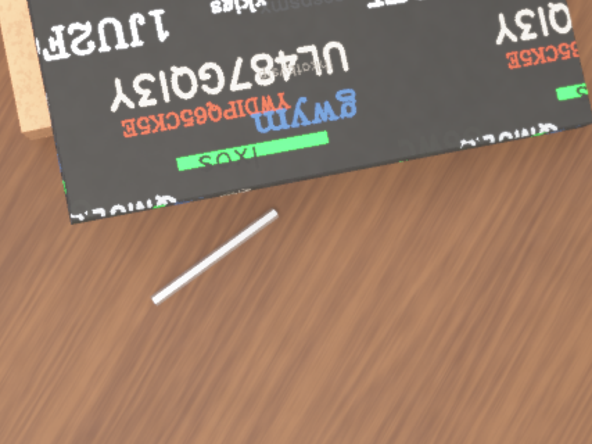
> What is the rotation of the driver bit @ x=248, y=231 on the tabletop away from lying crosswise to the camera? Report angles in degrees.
36
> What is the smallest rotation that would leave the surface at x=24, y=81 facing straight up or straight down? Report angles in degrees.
0
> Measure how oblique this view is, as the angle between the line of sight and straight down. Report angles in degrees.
6
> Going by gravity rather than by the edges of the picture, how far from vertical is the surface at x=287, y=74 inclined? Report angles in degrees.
81
